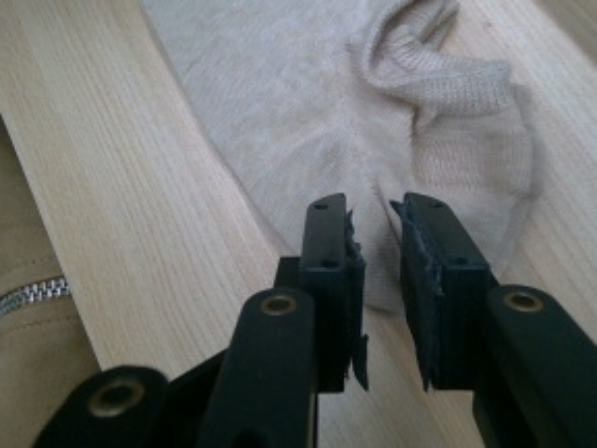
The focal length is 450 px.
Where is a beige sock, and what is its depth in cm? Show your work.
Position in the image: (303, 34)
Edges: (233, 166), (455, 18)
Apparent span = sqrt((455 - 233)^2 + (166 - 18)^2) = 267 px
True span ≈ 8.4 cm
Distance = focal length * true span / apparent span = 450 * 8.4 / 267 = 14.2 cm
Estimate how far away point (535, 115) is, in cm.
13.0
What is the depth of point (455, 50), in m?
0.14
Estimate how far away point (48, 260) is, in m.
0.16
